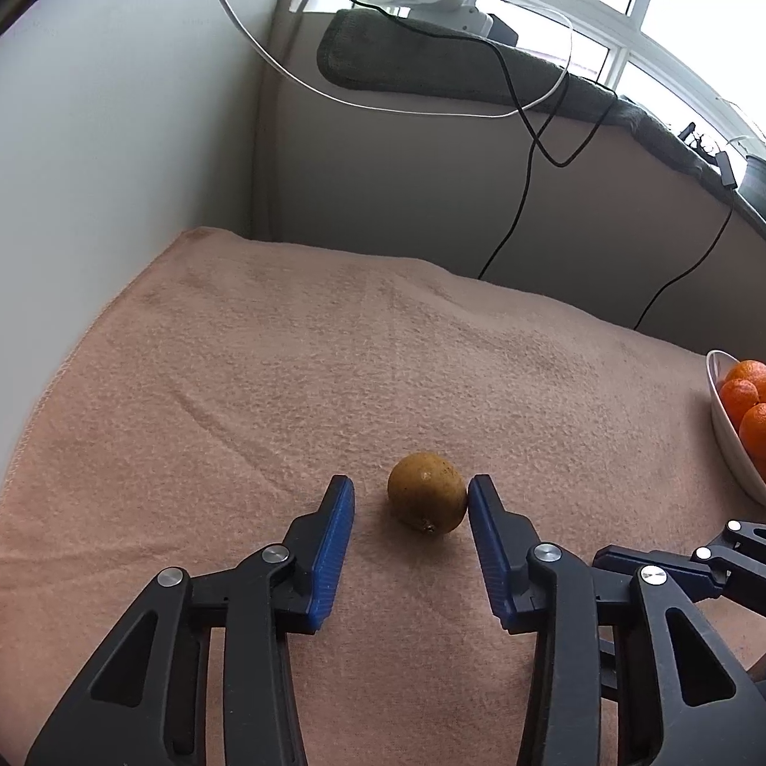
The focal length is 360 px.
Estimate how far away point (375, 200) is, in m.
0.327
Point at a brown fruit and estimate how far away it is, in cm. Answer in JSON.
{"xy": [426, 490], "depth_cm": 11.2}
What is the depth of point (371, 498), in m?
0.127
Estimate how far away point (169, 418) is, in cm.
12.2
